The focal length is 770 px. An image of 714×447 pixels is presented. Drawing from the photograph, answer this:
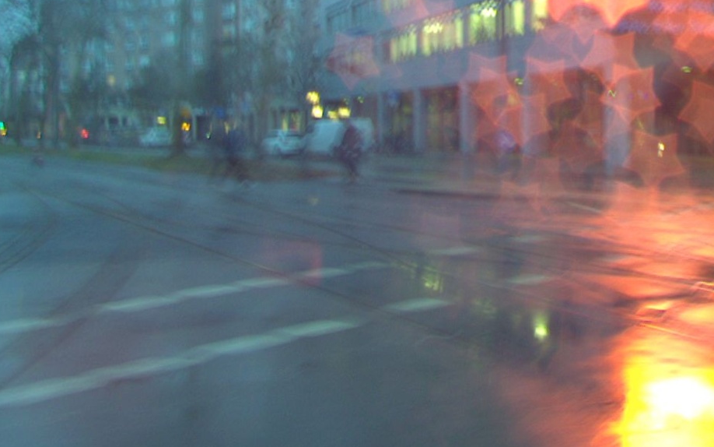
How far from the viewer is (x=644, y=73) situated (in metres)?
35.5

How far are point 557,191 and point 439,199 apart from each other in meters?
3.02

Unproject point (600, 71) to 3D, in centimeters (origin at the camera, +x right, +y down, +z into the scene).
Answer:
(1084, -648, 3335)

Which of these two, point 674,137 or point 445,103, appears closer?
point 674,137

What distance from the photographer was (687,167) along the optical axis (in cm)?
2844

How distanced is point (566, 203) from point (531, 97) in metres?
20.0

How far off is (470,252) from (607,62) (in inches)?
876

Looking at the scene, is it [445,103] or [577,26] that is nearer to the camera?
[577,26]

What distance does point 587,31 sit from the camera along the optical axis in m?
30.0

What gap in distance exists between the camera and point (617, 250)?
9381 millimetres

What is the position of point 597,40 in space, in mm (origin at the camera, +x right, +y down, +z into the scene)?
(9531, -6908, 29512)

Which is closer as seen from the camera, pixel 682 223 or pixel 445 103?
pixel 682 223

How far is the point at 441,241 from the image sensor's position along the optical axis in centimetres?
1039

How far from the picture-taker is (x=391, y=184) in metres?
19.9

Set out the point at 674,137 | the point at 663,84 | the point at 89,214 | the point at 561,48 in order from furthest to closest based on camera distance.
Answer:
1. the point at 663,84
2. the point at 674,137
3. the point at 561,48
4. the point at 89,214

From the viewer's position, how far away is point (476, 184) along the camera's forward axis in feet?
59.9

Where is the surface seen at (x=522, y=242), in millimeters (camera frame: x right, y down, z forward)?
(2198, 239, 10247)

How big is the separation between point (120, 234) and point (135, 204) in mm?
4728

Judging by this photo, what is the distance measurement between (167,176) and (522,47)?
17.6 meters

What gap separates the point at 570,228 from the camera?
11.4 metres

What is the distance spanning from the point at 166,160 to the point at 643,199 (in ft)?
70.9

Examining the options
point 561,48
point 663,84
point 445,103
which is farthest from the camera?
point 445,103

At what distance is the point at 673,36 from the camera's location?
2849 centimetres
